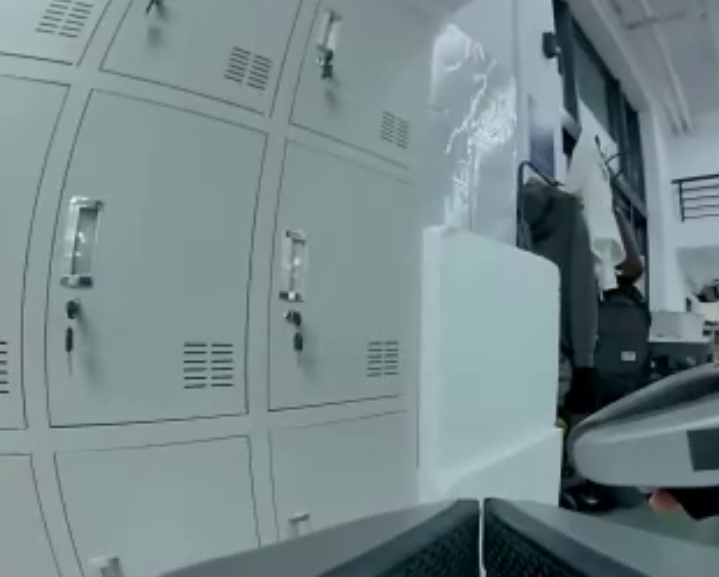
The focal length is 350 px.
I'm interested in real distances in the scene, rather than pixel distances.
Straight-line distance, point (482, 5) to point (343, 501): 7.7 feet.
In this image, the depth of point (157, 301) is roughly 1.5 feet.
Point (592, 98) has a depth from the camera of 11.1 feet.
Point (482, 5) is at a depth of 5.5 feet.
Relative to the camera, point (664, 147) is deeper than point (445, 561) by 13.8 feet.
